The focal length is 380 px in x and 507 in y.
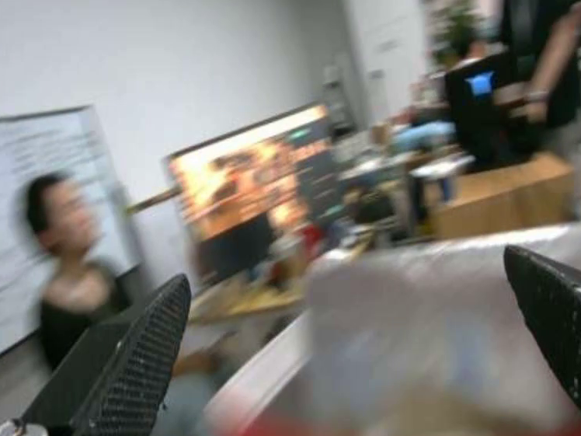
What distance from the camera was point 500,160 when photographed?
5.007 ft

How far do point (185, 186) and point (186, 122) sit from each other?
2303 millimetres

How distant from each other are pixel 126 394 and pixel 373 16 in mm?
5320

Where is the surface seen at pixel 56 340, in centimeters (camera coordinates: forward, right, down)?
(142.0, -86.2, 34.1)

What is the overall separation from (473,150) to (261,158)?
35.85 inches

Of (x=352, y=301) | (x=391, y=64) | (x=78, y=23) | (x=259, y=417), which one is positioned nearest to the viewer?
(x=259, y=417)

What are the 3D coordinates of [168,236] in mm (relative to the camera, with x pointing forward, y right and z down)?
(2869, -902, 107)

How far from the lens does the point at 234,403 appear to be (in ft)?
0.954

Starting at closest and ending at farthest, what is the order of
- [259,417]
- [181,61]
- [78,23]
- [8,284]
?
[259,417]
[8,284]
[78,23]
[181,61]

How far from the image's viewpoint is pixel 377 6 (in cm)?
485.7

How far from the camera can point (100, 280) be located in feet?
5.079

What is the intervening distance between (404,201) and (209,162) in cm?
120.5

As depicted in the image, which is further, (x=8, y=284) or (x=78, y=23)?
(x=78, y=23)

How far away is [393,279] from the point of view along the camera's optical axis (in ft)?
1.259

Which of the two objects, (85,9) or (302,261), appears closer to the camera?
(302,261)

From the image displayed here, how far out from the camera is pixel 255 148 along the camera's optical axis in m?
1.388

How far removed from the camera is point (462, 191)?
1478 millimetres

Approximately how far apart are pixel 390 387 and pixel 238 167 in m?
1.047

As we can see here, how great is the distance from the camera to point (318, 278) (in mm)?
408

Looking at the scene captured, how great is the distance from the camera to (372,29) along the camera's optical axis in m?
4.934

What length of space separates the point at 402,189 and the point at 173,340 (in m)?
2.119

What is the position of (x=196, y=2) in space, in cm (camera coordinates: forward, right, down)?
(377.1, -90.8, -156.0)

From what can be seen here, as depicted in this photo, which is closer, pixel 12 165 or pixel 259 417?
pixel 259 417
